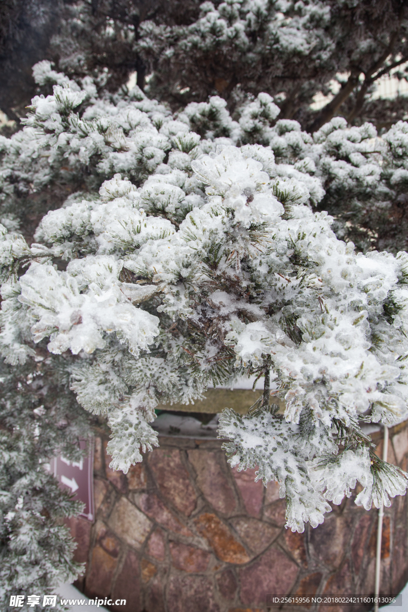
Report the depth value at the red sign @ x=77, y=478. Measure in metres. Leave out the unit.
1.530
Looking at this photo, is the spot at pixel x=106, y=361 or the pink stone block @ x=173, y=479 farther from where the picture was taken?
pink stone block @ x=173, y=479
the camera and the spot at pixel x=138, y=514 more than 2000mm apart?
No
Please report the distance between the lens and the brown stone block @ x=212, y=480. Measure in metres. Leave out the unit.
1.312
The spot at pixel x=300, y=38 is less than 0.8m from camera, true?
No
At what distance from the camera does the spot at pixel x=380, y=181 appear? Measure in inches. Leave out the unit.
44.3
